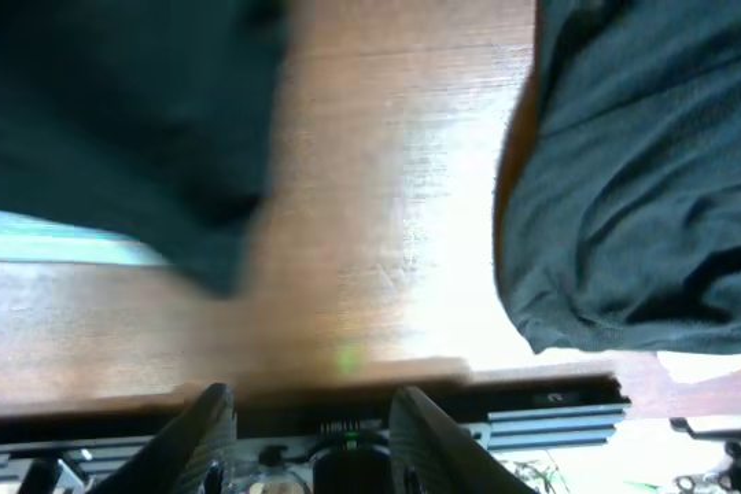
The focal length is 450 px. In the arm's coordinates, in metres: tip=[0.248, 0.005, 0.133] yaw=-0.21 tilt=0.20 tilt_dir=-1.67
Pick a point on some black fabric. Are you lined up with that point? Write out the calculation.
Black fabric: pixel (627, 273)
Spot straight below the gripper: (306, 140)
Gap right in the picture ≈ 0.172 m
Gap up in the picture ≈ -0.067 m
Picture right, in the arm's axes = (cos(yaw), sin(yaw)) = (cos(-0.21), sin(-0.21)) = (0.978, -0.208)
Picture up, in the arm's axes = (-sin(yaw), cos(yaw)) = (0.208, 0.978)
Move = gap right × picture right + gap up × picture up = 0.172 × (0.978, -0.208) + (-0.067) × (0.208, 0.978) = (0.154, -0.101) m
New position = tip + move = (0.248, 0.005) + (0.154, -0.101) = (0.402, -0.096) m
Length of the move = √(0.154² + (-0.101)²) = 0.184 m
Lined up (within 0.02 m)? 0.184 ≥ 0.02, so no
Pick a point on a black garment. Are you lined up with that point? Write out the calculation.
Black garment: pixel (73, 110)
Spot straight below the gripper: (306, 140)
Gap right in the picture ≈ -0.104 m
Gap up in the picture ≈ 0.017 m
Picture right, in the arm's axes = (cos(yaw), sin(yaw)) = (cos(-0.21), sin(-0.21)) = (0.978, -0.208)
Picture up, in the arm's axes = (-sin(yaw), cos(yaw)) = (0.208, 0.978)
Move = gap right × picture right + gap up × picture up = -0.104 × (0.978, -0.208) + 0.017 × (0.208, 0.978) = (-0.098, 0.038) m
New position = tip + move = (0.248, 0.005) + (-0.098, 0.038) = (0.150, 0.043) m
Length of the move = √((-0.098)² + 0.038²) = 0.105 m
Lined up (within 0.02 m)? 0.105 ≥ 0.02, so no
